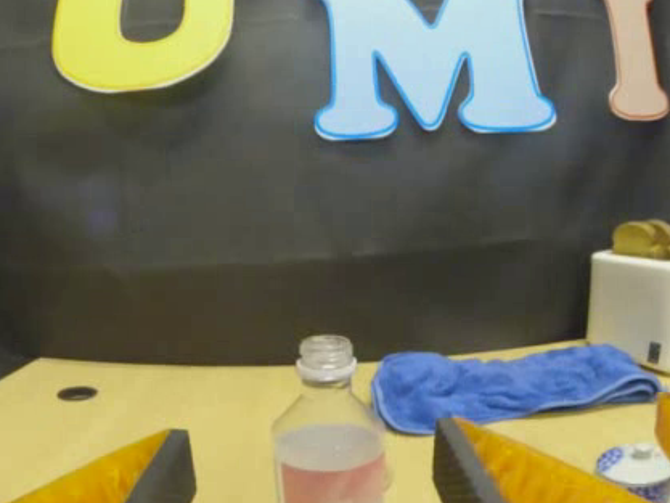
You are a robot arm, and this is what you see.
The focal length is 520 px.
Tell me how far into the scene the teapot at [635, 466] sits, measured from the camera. roughly 28.0 cm
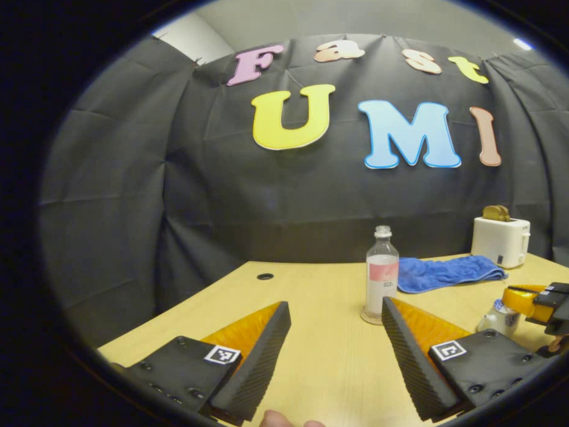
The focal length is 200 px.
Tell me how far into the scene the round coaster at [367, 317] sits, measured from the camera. roughly 31.8 cm
